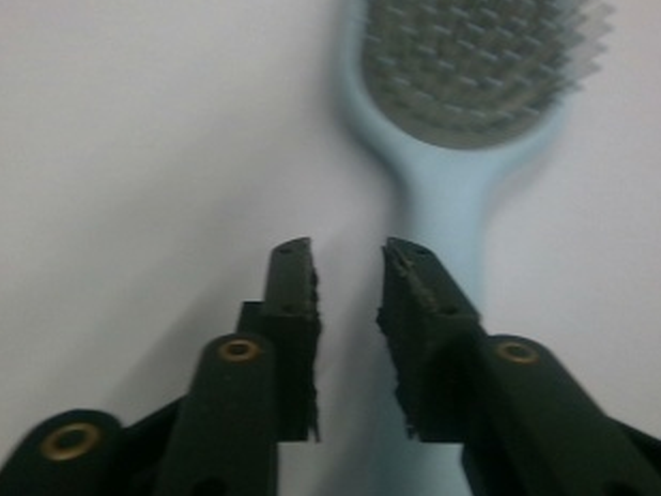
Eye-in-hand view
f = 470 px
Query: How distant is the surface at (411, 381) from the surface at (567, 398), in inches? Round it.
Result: About 1 in.
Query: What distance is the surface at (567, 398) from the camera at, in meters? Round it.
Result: About 0.06 m.
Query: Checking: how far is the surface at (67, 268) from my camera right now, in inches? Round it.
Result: About 5 in.
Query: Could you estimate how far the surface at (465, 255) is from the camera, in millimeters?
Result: About 127 mm.
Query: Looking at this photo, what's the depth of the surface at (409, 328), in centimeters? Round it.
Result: About 8 cm.
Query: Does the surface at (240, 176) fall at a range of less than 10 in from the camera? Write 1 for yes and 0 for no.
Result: 1
